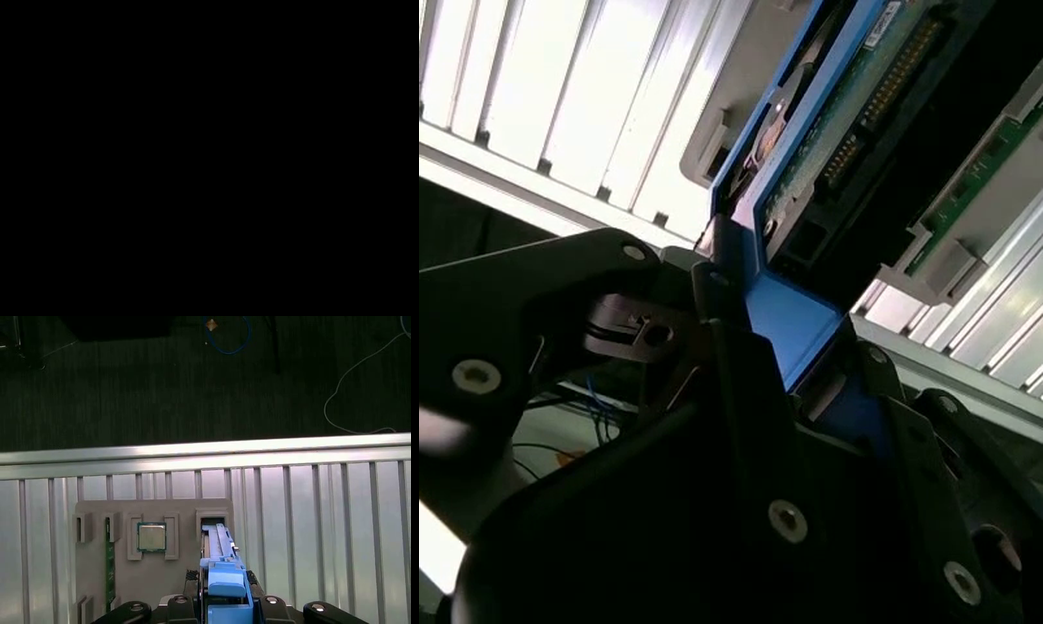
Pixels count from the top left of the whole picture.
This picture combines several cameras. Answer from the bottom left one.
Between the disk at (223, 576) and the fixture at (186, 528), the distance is 20.8 cm.
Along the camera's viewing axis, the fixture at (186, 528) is 33.0 cm out.
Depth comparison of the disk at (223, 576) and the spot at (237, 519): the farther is the spot at (237, 519).
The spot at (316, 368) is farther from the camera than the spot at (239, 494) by 84.2 cm.
